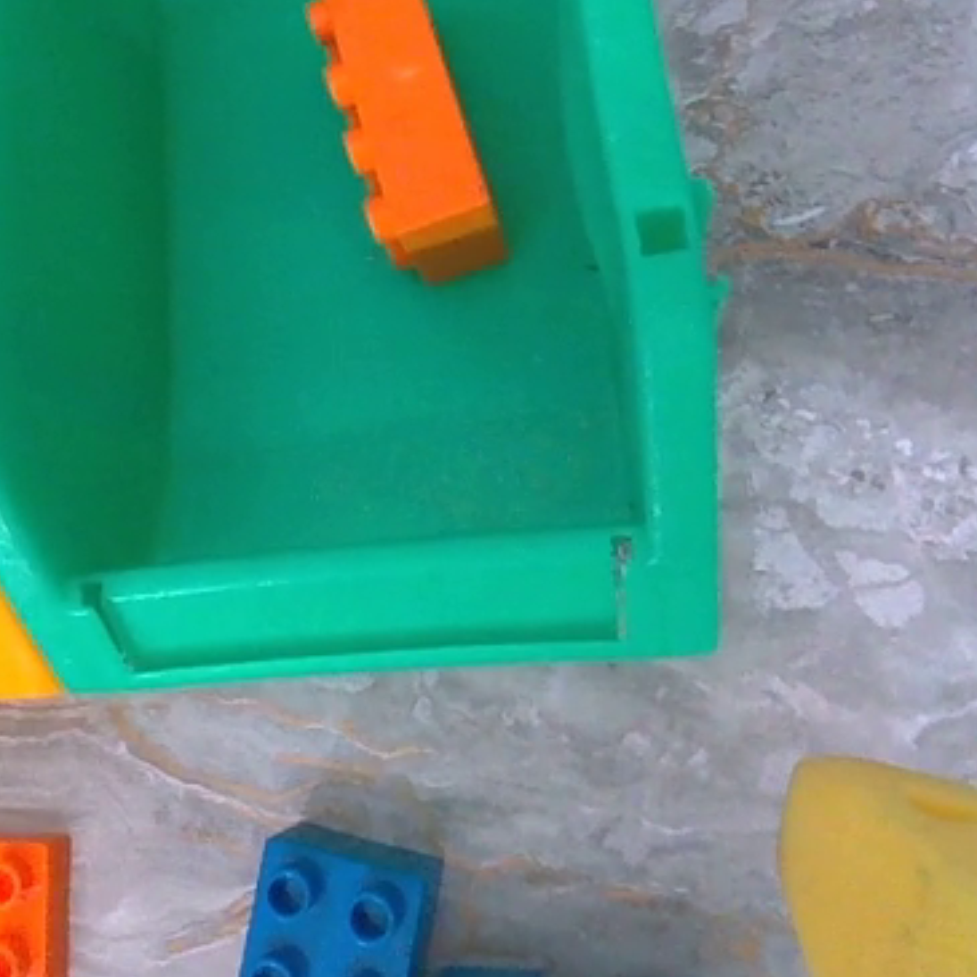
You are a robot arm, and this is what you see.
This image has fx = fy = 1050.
For the orange square lego @ (6,954) to be centred across the width of the image, it must move to the right.
The vertical direction in the picture that takes the blue brick @ (343,903) to the orange brick @ (434,220) is up.
The green container @ (231,448) is the target; the vertical direction the orange square lego @ (6,954) needs to travel in the image is up.
